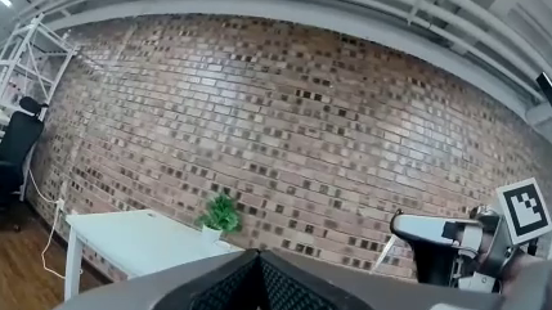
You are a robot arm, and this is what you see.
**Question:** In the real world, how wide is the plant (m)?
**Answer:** 0.182

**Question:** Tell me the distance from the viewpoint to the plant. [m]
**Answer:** 0.968

